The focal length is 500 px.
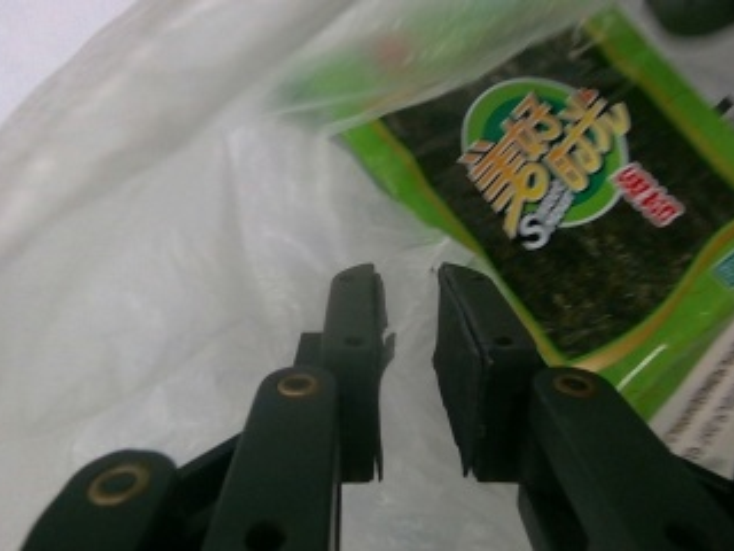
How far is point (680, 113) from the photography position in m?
0.155

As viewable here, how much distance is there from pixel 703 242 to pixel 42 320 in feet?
0.603

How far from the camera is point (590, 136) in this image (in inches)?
6.02

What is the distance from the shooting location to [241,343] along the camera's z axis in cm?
11.9

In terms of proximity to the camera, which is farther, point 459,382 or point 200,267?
point 200,267

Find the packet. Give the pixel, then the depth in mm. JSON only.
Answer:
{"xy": [608, 196], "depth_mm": 151}

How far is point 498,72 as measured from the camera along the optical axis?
154 millimetres

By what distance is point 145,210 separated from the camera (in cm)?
13.8

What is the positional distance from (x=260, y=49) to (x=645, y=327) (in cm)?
14.6

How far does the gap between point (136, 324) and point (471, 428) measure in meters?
0.085

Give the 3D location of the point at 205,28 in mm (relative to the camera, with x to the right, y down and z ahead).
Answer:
(-56, -85, 169)

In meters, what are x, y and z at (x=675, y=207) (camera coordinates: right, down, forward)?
(0.093, -0.021, 0.151)

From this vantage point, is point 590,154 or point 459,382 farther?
point 590,154

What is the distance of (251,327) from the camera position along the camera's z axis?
0.398 ft

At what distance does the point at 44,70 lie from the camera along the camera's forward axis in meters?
0.163

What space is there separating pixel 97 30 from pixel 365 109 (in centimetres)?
10.2

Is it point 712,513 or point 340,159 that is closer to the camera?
point 712,513

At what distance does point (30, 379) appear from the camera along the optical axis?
114mm
